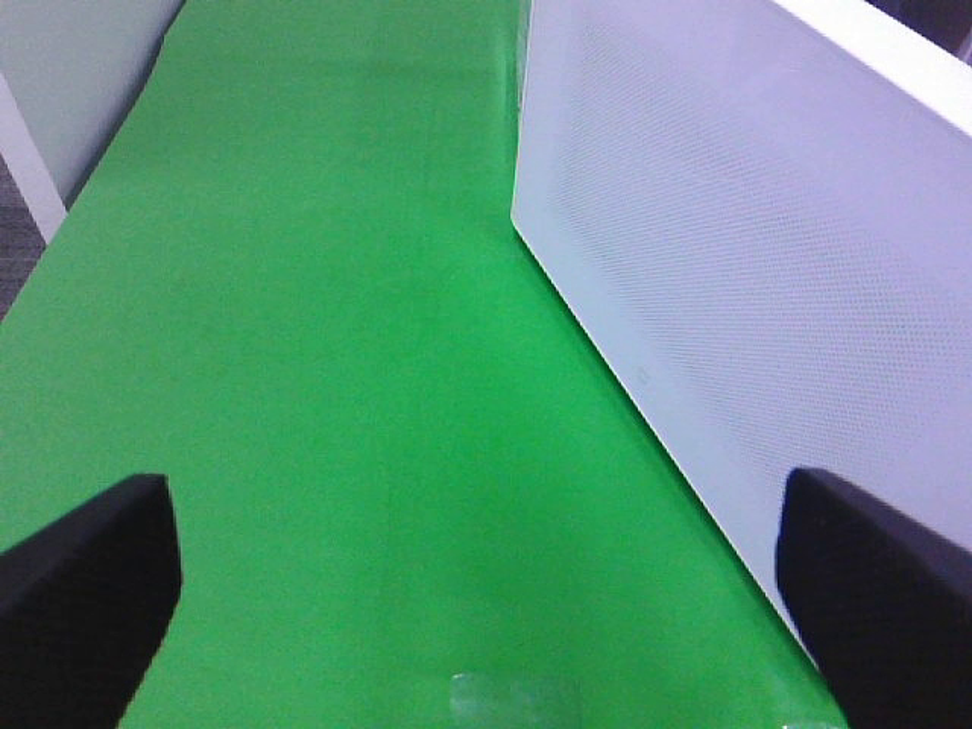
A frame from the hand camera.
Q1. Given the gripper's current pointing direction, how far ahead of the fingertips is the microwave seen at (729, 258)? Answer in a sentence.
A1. Moving straight along its axis, the tool tip reaches the level of the microwave seen at (729, 258) after 20.6 cm.

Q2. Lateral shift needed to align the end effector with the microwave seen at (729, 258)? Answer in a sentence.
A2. To be in line with the microwave seen at (729, 258), the fingertips should slide 10.7 cm right.

